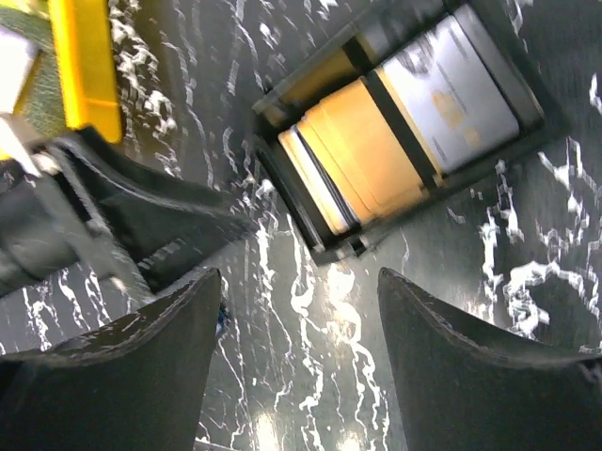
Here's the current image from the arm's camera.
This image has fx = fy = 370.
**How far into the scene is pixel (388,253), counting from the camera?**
About 0.297 metres.

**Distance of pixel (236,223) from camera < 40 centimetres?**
Yes.

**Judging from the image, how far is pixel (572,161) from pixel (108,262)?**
About 0.294 metres.

